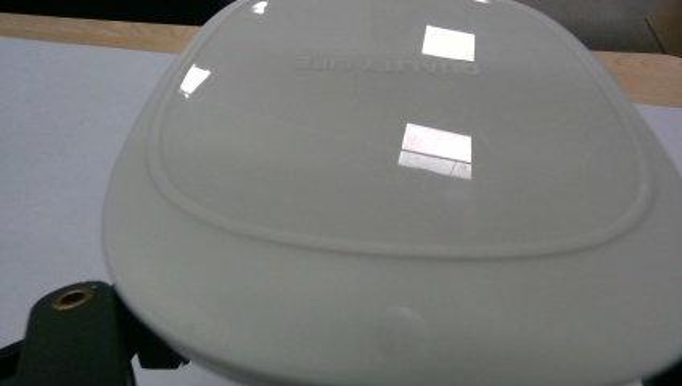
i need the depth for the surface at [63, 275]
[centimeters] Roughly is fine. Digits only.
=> 17
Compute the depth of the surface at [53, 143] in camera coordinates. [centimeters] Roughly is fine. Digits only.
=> 23
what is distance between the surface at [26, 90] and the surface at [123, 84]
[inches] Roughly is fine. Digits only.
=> 3
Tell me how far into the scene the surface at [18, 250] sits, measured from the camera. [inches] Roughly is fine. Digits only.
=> 7
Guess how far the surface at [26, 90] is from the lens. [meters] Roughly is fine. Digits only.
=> 0.27
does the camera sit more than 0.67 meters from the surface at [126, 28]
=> nope
